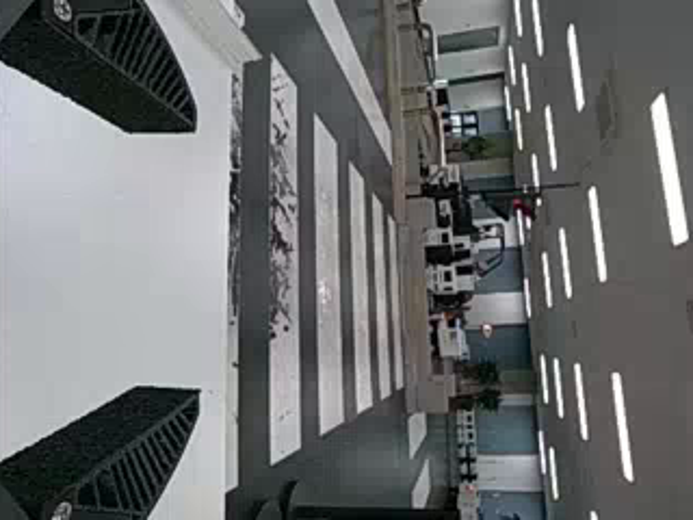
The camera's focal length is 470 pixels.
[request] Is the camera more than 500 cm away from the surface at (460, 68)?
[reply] Yes
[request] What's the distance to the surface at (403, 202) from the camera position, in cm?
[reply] 673.5 cm
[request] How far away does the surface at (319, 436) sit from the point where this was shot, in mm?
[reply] 3039 mm
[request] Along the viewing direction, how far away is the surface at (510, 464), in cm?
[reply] 1297.1 cm
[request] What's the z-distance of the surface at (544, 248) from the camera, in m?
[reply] 10.249 m
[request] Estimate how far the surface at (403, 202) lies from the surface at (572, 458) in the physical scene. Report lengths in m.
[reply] 6.128 m
